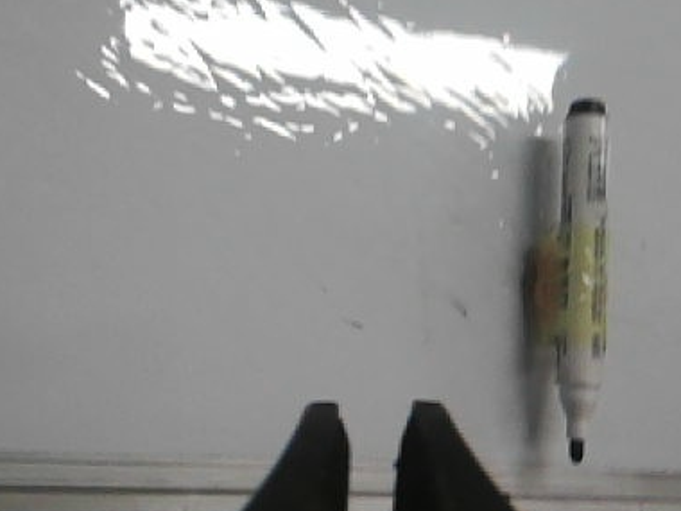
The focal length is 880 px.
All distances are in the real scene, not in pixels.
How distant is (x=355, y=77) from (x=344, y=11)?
0.083 ft

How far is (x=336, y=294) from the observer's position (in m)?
0.30

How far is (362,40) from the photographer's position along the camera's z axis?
320 millimetres

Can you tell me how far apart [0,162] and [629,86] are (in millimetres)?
240

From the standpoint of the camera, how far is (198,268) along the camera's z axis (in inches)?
11.33

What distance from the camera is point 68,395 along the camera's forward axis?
0.884 ft

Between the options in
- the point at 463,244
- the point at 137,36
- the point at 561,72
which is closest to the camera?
the point at 137,36

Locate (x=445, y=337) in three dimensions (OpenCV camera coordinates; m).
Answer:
(0.037, 0.029, 0.312)

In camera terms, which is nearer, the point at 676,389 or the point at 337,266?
the point at 337,266

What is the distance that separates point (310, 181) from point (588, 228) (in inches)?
3.89

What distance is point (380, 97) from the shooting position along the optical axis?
0.32 metres

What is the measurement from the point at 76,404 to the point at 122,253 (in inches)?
1.86

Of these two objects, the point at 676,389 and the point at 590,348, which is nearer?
the point at 590,348

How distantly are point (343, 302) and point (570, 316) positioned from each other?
7.9 centimetres

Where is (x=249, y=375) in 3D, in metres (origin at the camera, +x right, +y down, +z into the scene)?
(-0.029, 0.038, 0.288)

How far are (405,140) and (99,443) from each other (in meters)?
0.14

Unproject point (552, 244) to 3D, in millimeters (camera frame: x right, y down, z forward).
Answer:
(77, -4, 317)

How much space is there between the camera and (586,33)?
354 millimetres

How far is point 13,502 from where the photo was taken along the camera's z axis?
25.8 cm

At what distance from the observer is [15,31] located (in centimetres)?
28.1

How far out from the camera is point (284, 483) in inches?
3.78

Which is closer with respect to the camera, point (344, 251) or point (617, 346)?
point (344, 251)

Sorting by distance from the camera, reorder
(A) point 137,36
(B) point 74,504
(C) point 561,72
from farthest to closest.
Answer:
(C) point 561,72 > (A) point 137,36 > (B) point 74,504
